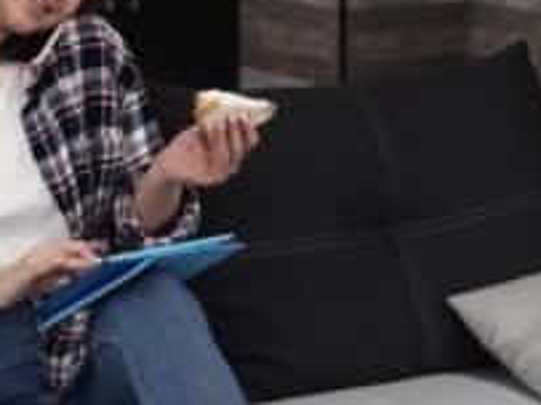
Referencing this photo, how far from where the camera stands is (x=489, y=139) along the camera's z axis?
12.5 feet

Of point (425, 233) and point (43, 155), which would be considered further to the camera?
point (425, 233)

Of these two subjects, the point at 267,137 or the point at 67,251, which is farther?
the point at 267,137

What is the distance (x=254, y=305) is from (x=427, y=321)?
0.29m

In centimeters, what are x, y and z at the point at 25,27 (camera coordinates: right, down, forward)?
(-29, -21, 298)

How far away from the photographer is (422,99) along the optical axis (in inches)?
149

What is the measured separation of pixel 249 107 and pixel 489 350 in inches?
34.1

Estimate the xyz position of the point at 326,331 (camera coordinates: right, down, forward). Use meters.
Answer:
(0.08, 0.19, 3.58)

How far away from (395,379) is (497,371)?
6.7 inches

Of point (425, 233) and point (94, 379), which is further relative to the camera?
point (425, 233)

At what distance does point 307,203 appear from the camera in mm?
3632

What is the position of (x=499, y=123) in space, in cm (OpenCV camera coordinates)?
(35, -12, 382)

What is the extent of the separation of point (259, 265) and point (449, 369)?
356 mm

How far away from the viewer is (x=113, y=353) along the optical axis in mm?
2823

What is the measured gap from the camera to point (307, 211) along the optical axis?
3.63 m

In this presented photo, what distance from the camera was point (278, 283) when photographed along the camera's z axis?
3.56m

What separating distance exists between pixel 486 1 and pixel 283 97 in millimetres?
2308

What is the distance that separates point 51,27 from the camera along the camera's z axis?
121 inches

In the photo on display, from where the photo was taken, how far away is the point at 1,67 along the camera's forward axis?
307 cm

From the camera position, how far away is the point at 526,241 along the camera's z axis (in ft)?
12.3

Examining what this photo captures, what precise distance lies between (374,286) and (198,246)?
0.93m
